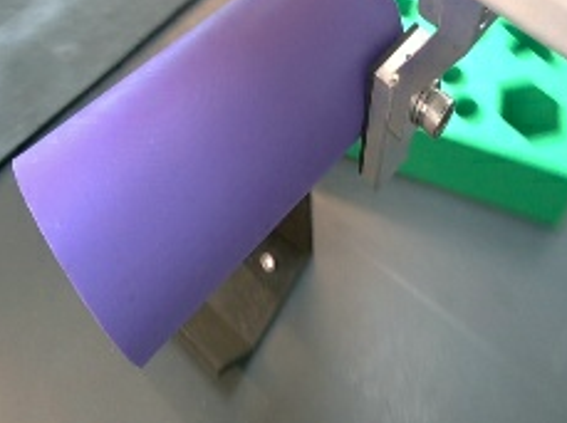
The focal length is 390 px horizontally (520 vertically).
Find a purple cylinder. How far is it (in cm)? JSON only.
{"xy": [154, 194], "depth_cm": 9.0}
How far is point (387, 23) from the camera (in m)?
0.121
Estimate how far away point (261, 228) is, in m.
0.111
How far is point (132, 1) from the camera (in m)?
0.446
